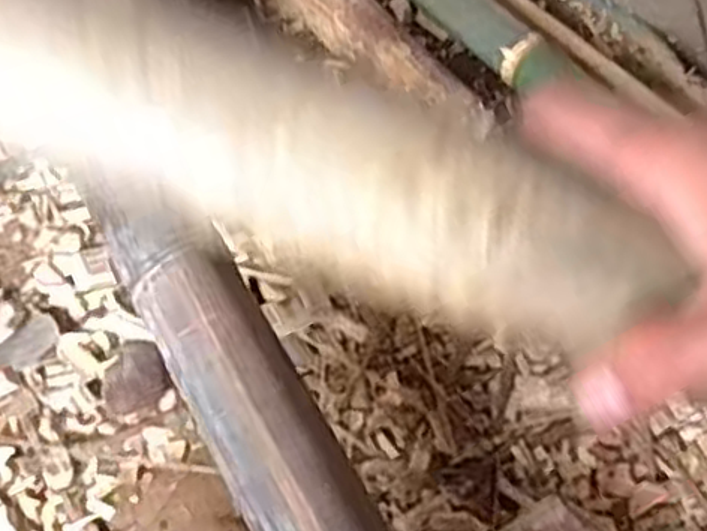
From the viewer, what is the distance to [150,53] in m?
0.28

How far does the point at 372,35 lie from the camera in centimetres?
83.4

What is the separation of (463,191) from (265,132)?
0.06 meters

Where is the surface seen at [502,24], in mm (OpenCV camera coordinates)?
(141, -228, 856)

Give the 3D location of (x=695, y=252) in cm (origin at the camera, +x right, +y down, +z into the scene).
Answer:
(9.9, -0.4, 26.4)

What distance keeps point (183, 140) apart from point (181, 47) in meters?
0.03

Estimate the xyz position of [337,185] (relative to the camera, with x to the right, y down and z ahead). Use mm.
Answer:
(-4, -24, 275)

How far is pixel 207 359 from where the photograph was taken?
582mm

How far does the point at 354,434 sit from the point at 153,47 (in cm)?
46.1

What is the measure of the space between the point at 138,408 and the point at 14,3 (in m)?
0.47

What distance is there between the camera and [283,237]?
0.29 m

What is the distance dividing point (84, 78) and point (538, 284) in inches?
5.83

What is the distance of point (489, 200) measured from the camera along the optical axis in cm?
27.2

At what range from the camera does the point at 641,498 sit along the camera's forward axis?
670 millimetres

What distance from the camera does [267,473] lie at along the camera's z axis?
0.55 m

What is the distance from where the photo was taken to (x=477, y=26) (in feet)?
2.84

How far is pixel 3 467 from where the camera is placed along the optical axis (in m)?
0.68
